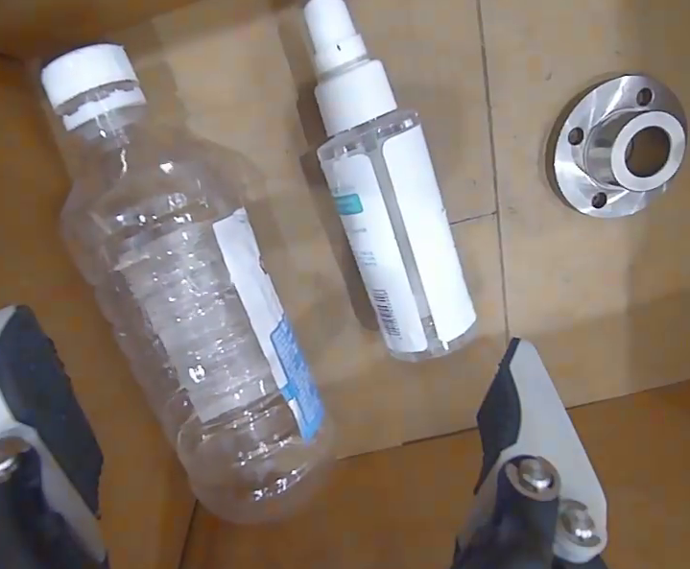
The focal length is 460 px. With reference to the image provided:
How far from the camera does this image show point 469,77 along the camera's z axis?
198 mm

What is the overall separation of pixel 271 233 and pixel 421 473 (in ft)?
0.451

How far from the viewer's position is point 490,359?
23.5 cm

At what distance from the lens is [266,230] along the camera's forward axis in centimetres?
20.6

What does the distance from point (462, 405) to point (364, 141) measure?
0.459ft

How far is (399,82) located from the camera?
196 millimetres

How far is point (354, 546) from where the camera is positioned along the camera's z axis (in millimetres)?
198

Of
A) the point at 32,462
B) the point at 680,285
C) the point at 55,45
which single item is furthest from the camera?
the point at 680,285

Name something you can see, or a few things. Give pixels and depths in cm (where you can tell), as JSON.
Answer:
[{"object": "smaller spray bottle", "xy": [390, 212], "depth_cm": 18.4}, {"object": "clear plastic bottle", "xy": [192, 298]}, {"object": "round metal flange", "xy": [618, 147], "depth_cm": 19.6}]

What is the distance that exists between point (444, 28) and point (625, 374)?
0.183 meters

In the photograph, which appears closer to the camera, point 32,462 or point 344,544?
point 32,462

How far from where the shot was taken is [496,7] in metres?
0.192

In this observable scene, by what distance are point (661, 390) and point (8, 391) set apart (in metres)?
0.281

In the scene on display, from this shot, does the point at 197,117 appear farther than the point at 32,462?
Yes

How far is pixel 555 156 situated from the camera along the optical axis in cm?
20.7

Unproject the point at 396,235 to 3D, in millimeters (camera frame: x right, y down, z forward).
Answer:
(20, -19, 186)

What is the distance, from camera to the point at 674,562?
169 millimetres

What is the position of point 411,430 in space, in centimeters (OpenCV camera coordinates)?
(3.4, 7.5, 24.0)
